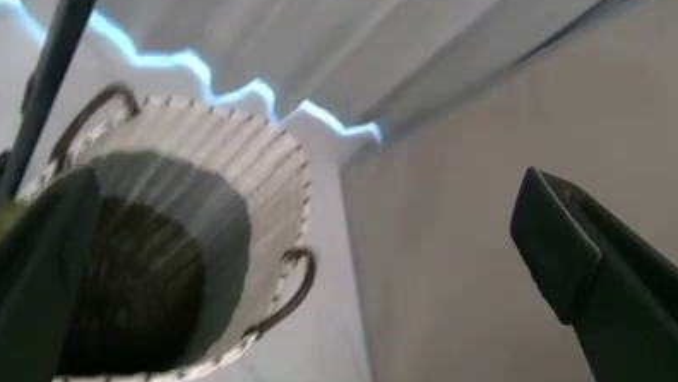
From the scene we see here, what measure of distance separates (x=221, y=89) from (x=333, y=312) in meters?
0.63

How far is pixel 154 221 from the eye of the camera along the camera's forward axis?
1003 millimetres

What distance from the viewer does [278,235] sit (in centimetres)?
81.3

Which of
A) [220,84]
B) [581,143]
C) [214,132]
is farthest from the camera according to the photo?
[220,84]

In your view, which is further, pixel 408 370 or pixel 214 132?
pixel 408 370

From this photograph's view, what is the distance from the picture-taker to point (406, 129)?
1.46 m

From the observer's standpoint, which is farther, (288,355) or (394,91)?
(394,91)

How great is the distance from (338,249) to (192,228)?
53.2 cm

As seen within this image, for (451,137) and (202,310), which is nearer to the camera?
(202,310)

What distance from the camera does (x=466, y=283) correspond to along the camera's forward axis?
121.4cm

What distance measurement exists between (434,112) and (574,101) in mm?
366

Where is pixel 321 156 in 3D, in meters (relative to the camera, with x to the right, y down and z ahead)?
(-0.056, -0.097, 1.560)

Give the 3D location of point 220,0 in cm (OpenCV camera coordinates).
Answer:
(-26.0, -41.3, 117.5)

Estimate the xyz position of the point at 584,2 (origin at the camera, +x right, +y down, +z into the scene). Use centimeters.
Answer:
(50.6, -39.4, 122.4)

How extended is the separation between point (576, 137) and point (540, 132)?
0.07 meters

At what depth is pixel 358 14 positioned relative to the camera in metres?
1.23

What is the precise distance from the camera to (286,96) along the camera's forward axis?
1.48 m

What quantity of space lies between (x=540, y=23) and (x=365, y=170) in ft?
1.75

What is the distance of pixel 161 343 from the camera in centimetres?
97.2

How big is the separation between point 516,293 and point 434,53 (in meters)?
0.59

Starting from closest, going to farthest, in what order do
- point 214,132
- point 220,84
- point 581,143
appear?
point 214,132, point 581,143, point 220,84

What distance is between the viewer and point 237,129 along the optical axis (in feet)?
2.71

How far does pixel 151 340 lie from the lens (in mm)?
990
